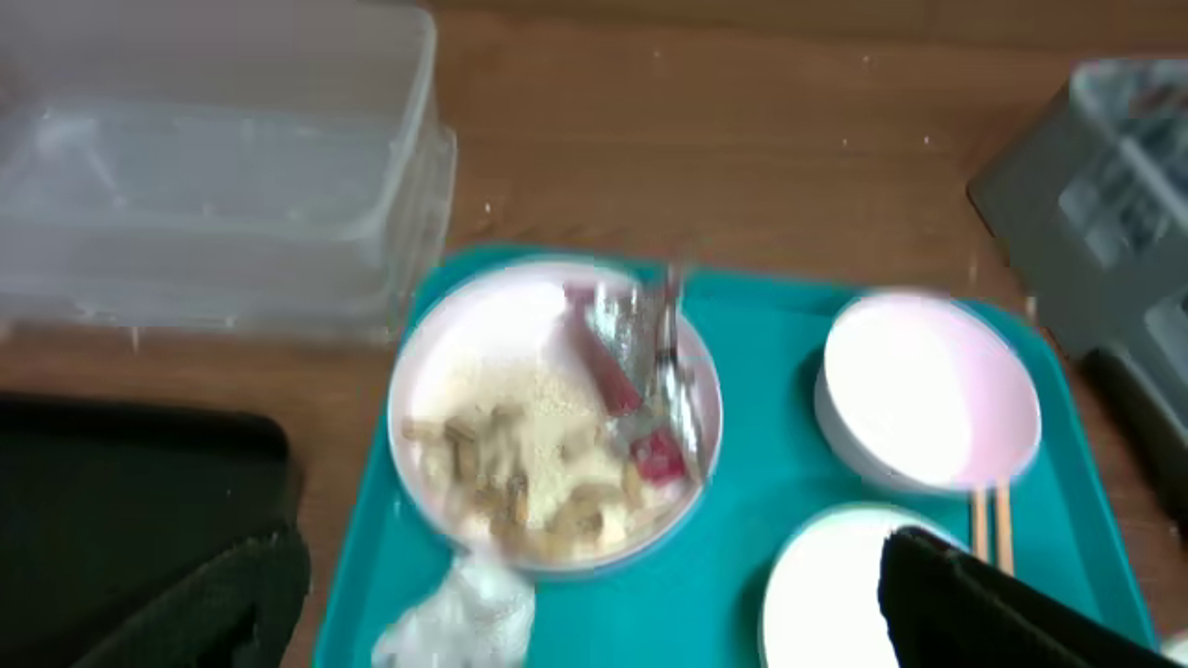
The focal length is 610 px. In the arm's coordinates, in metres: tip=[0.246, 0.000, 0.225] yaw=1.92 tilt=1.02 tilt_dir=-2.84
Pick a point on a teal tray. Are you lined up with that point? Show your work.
Teal tray: at (665, 613)
Where the gripper would land if it went straight down: (553, 659)
Error right in the picture ≈ 0.056 m
Error up in the picture ≈ 0.021 m
Picture right, in the arm's axes = (cos(yaw), sin(yaw)) = (cos(1.92), sin(1.92)) = (-0.342, 0.940)
Picture up, in the arm's axes = (-sin(yaw), cos(yaw)) = (-0.940, -0.342)
Move = error right · picture right + error up · picture up = 0.056 · (-0.342, 0.940) + 0.021 · (-0.940, -0.342) = (-0.039, 0.045) m
Target = tip + move = (0.246, 0.000) + (-0.039, 0.045) = (0.207, 0.045) m
Length of the move = √((-0.039)² + 0.045²) = 0.060 m
Lined up (within 0.02 m)? 0.060 ≥ 0.02, so no
